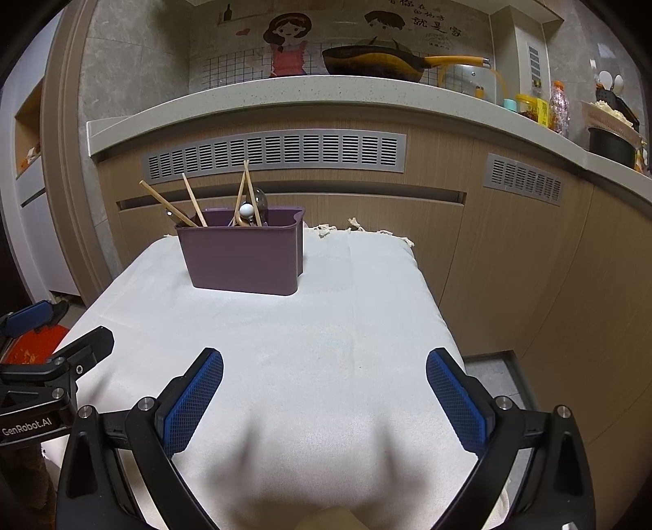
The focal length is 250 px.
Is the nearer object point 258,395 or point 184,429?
point 184,429

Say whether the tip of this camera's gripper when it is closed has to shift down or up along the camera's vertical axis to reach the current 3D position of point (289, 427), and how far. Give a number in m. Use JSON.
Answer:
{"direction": "down", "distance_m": 0.098}

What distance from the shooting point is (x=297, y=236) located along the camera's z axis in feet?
1.06

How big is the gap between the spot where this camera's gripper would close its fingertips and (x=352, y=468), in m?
0.13

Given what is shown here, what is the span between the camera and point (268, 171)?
0.47 meters

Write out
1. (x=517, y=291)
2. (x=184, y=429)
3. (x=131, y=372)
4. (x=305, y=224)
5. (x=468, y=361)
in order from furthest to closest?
(x=468, y=361) > (x=517, y=291) > (x=305, y=224) > (x=131, y=372) > (x=184, y=429)

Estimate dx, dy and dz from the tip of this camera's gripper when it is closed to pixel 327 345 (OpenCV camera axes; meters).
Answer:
(0.003, 0.042, 0.149)

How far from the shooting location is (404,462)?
0.16m

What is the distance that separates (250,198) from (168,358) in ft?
0.81

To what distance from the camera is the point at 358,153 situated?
1.442ft

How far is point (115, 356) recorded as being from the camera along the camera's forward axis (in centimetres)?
23.4

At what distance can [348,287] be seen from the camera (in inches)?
14.69

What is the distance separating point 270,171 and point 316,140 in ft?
0.36

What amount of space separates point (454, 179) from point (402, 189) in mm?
118

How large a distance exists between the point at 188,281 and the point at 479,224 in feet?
2.02

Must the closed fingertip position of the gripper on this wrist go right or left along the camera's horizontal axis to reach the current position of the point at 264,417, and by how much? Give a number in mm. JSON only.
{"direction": "left", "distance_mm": 56}

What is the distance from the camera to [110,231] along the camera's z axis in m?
0.54

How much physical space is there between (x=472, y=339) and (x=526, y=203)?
0.46 m

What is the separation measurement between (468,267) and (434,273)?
0.316 ft

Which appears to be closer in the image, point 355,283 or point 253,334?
point 253,334

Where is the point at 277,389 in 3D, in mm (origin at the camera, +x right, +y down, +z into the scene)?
(-47, 112, 227)

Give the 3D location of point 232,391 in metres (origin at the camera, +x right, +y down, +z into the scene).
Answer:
(-0.092, 0.115, 0.221)

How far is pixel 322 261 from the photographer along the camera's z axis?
17.20 inches

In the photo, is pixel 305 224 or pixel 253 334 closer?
pixel 253 334

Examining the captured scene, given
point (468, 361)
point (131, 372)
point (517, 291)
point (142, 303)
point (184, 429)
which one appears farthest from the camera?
point (468, 361)

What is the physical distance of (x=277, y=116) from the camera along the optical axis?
15.92 inches

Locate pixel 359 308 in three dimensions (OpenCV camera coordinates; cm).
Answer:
(4.7, 4.3, 33.3)
